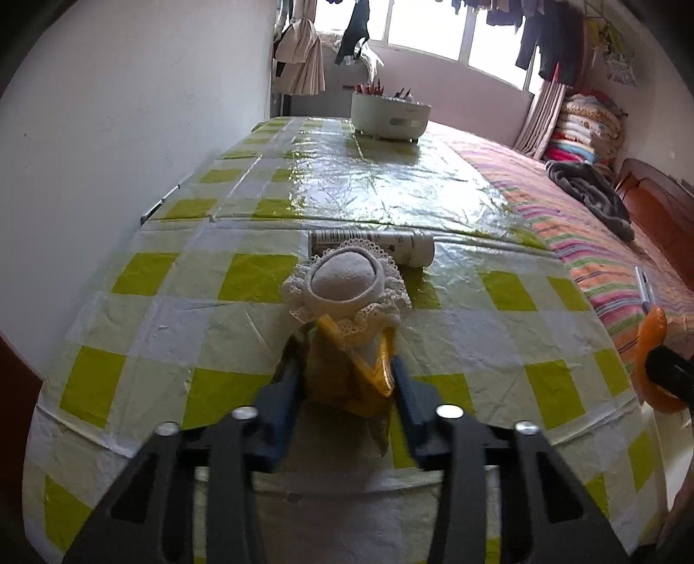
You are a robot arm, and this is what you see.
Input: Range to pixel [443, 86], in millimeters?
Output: 1816 mm
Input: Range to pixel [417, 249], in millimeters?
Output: 207 mm
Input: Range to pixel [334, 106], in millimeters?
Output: 1584 mm
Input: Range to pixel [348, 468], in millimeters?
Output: 110 mm
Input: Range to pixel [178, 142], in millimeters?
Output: 502 mm
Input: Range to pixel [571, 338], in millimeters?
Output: 187 mm
